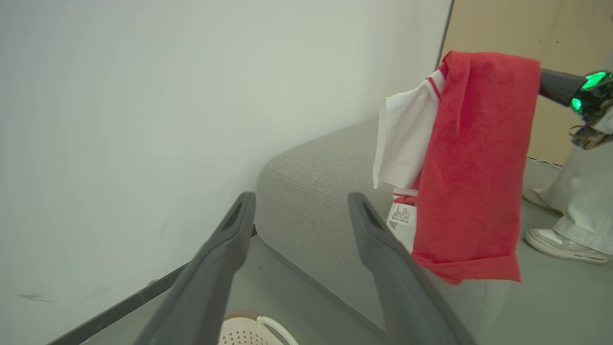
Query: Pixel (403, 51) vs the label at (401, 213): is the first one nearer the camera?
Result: No.
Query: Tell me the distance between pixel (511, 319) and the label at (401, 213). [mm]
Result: Roughly 591 mm.
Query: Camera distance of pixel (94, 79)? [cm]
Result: Roughly 37.3 cm.
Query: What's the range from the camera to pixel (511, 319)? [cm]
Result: Roughly 55.0 cm.
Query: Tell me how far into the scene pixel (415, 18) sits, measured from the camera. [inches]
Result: Roughly 43.8 in.
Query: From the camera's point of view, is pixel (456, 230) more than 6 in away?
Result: Yes.
